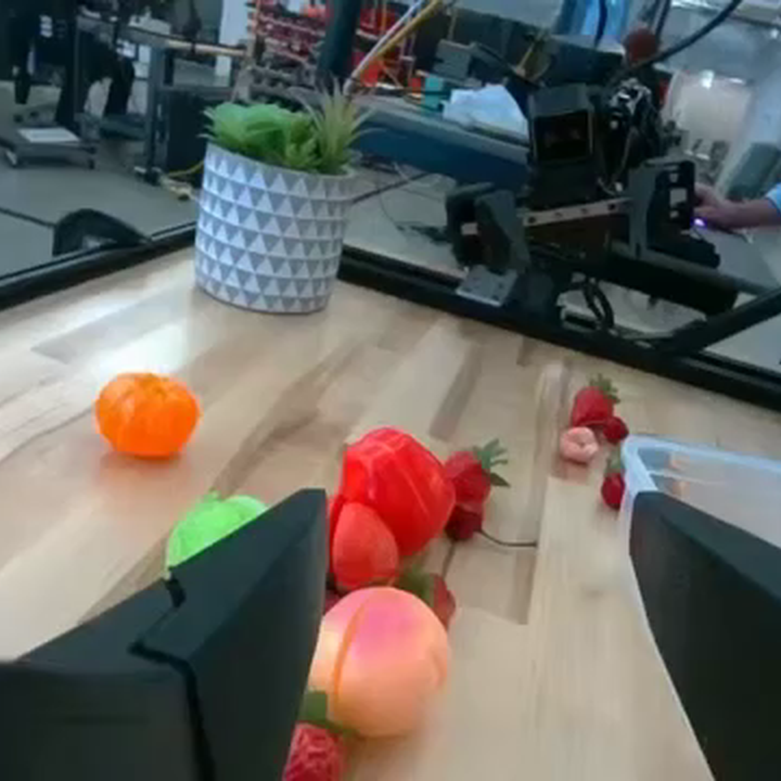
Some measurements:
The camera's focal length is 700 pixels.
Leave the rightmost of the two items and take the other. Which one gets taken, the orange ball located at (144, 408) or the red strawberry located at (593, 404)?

the orange ball

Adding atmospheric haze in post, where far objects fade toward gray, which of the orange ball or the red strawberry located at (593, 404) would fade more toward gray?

the red strawberry

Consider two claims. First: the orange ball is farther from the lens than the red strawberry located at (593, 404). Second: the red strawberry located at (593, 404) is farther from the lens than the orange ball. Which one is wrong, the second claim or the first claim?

the first claim

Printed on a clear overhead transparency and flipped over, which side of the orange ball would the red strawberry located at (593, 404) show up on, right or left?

left

